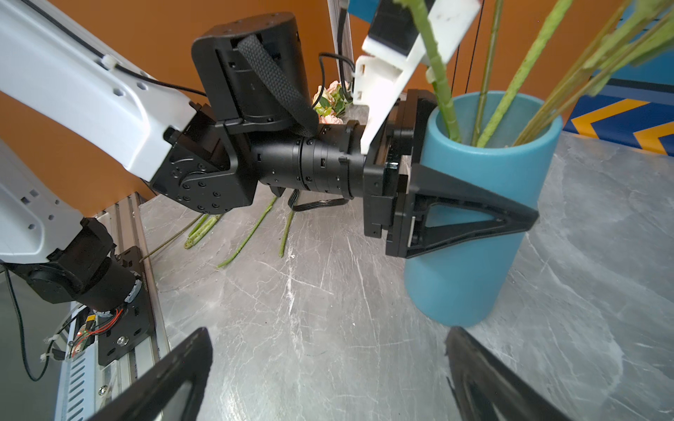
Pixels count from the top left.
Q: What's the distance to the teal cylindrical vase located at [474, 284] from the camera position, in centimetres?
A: Somewhere near 21.1 centimetres.
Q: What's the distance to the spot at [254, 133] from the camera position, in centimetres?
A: Somewhere near 19.9 centimetres.
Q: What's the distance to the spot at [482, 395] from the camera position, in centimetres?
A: Somewhere near 7.8 centimetres.
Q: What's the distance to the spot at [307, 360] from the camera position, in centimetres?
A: Somewhere near 27.6 centimetres.
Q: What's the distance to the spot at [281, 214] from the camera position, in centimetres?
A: Somewhere near 44.4 centimetres.
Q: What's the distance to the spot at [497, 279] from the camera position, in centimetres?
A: Somewhere near 21.2 centimetres.
